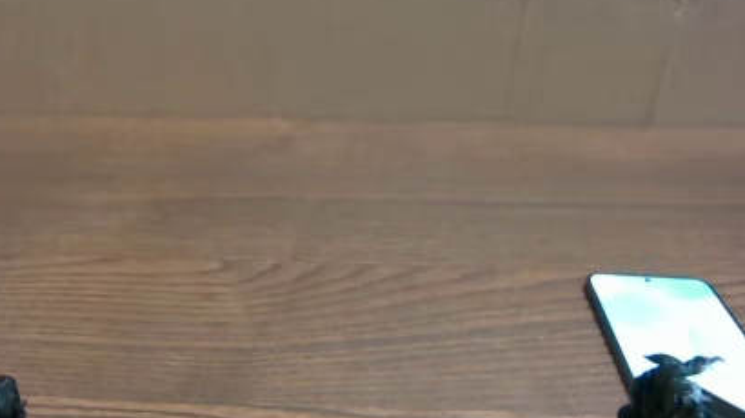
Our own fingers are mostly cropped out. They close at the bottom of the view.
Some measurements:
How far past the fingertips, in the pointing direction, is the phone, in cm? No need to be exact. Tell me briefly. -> Roughly 21 cm.
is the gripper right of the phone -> No
